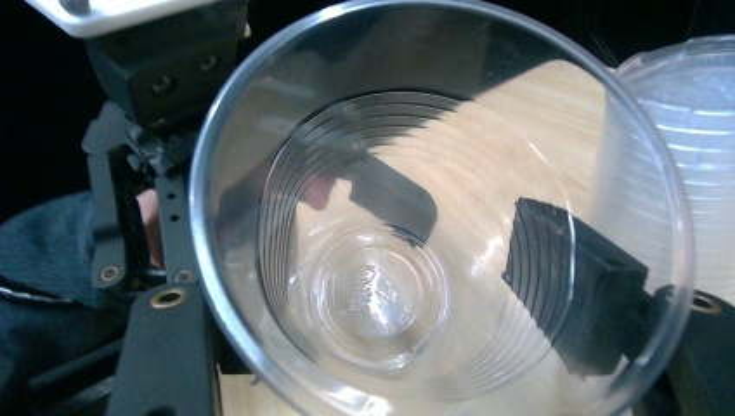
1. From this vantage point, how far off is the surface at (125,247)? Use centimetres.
Measured from the camera, the surface at (125,247) is 11.7 centimetres away.
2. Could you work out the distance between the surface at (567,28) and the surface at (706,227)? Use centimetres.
The distance separating the surface at (567,28) and the surface at (706,227) is roughly 148.4 centimetres.
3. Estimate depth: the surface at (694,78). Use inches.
The camera sees the surface at (694,78) at a depth of 4.1 inches.
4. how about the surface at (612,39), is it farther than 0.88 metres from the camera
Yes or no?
Yes
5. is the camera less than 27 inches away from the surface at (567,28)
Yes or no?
No
